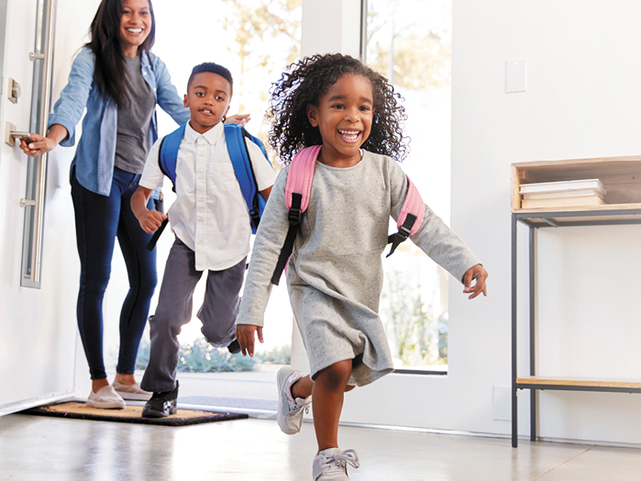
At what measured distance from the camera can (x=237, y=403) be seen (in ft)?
10.3

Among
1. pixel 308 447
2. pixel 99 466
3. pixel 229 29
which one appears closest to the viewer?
pixel 99 466

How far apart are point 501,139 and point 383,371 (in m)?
1.34

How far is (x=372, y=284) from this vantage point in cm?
161

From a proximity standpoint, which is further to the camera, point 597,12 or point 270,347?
point 270,347

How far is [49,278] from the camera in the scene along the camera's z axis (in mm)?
2785

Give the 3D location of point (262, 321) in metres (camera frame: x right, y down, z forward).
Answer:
(-0.14, 0.19, 1.55)

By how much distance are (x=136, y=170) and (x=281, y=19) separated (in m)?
1.17

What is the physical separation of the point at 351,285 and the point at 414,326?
4.06 ft

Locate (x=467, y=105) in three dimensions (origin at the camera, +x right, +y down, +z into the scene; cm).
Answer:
(58, -54, 260)

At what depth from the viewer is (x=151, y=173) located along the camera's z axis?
97.9 inches

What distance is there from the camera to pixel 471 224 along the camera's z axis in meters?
2.53

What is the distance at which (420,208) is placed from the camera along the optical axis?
5.43 ft

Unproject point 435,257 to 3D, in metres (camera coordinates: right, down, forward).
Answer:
(0.29, 0.04, 1.65)

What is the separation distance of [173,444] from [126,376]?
3.12ft

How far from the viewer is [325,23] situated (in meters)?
2.82

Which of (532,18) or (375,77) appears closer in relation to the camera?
(375,77)

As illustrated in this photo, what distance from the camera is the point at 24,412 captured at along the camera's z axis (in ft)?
8.52

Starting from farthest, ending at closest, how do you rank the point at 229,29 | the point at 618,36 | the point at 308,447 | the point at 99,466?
1. the point at 229,29
2. the point at 618,36
3. the point at 308,447
4. the point at 99,466

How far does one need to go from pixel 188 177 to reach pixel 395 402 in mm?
1167

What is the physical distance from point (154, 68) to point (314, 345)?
1.80 meters

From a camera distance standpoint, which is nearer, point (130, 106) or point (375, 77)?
point (375, 77)

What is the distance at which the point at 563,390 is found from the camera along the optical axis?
2.20 metres
